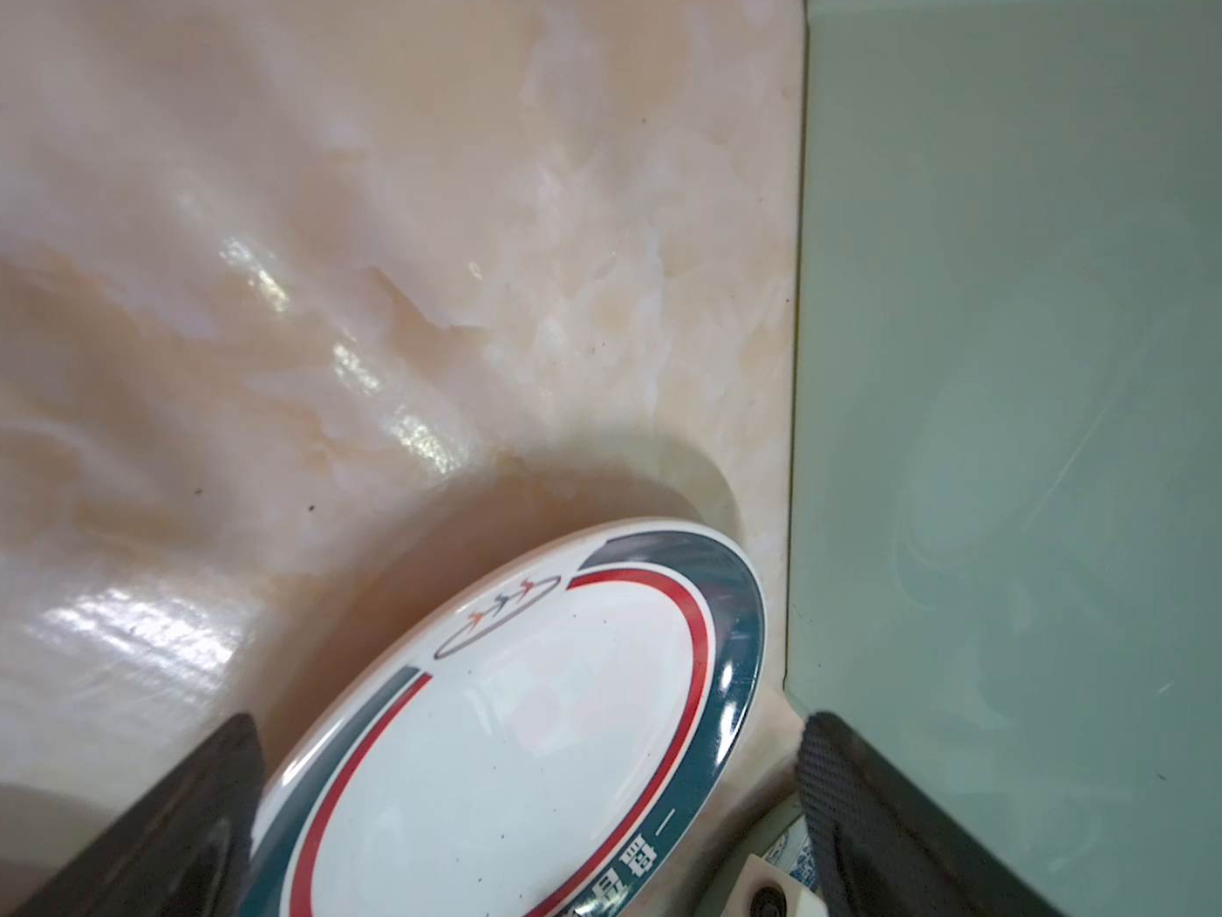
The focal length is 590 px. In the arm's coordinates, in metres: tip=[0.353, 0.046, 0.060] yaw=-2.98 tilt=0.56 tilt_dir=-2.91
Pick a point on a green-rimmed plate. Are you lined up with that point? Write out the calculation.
Green-rimmed plate: pixel (504, 737)
Where the gripper would land: (443, 615)
Error right in the image ≈ 0.022 m
Error up in the image ≈ -0.066 m
Image right, in the arm's axes = (cos(yaw), sin(yaw)) = (cos(-2.98), sin(-2.98)) = (-0.987, -0.161)
Image up, in the arm's axes = (-sin(yaw), cos(yaw)) = (0.161, -0.987)
Move = error right · image right + error up · image up = 0.022 · (-0.987, -0.161) + (-0.066) · (0.161, -0.987) = (-0.032, 0.062) m
New position = tip + move = (0.353, 0.046) + (-0.032, 0.062) = (0.321, 0.108) m
Distance to move = √((-0.032)² + 0.062²) = 0.070 m
Lined up (within 0.02 m)? 0.070 ≥ 0.02, so no
